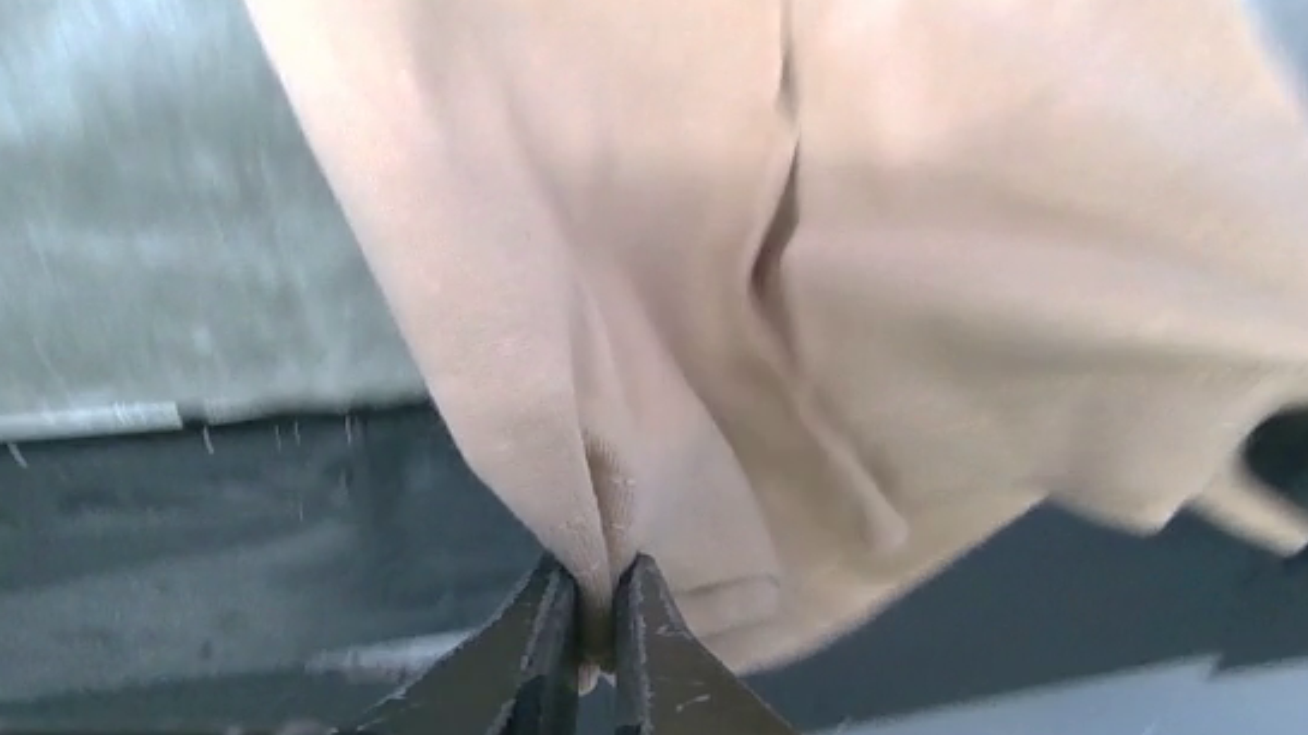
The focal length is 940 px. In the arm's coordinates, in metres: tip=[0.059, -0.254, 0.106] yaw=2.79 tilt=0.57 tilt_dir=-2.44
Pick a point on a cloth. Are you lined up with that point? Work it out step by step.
Cloth: pixel (819, 224)
Spot straight below the gripper: (506, 389)
Error right in the image ≈ 0.058 m
Error up in the image ≈ 0.046 m
Image right, in the arm's axes = (cos(yaw), sin(yaw)) = (cos(2.79), sin(2.79)) = (-0.939, 0.344)
Image up, in the arm's axes = (-sin(yaw), cos(yaw)) = (-0.344, -0.939)
Move = error right × image right + error up × image up = 0.058 × (-0.939, 0.344) + 0.046 × (-0.344, -0.939) = (-0.070, -0.023) m
New position = tip + move = (0.059, -0.254) + (-0.070, -0.023) = (-0.011, -0.277) m
Length of the move = √((-0.070)² + (-0.023)²) = 0.074 m
Lined up (within 0.02 m)? 0.074 ≥ 0.02, so no
